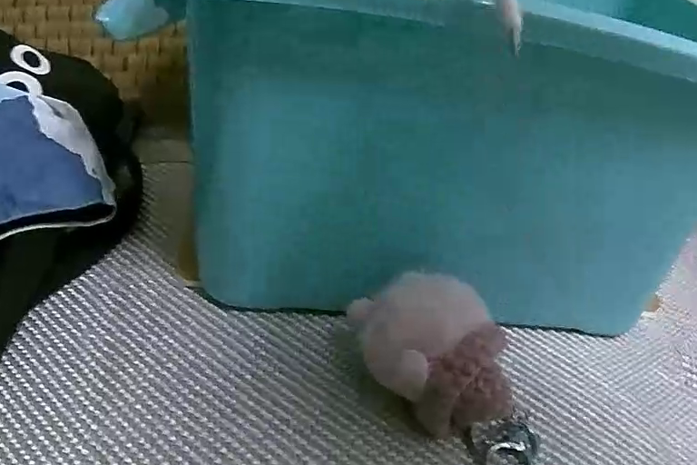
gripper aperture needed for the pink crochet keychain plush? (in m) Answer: 0.049
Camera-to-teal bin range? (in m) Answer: 0.228
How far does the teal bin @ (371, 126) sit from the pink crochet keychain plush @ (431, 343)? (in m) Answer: 0.078
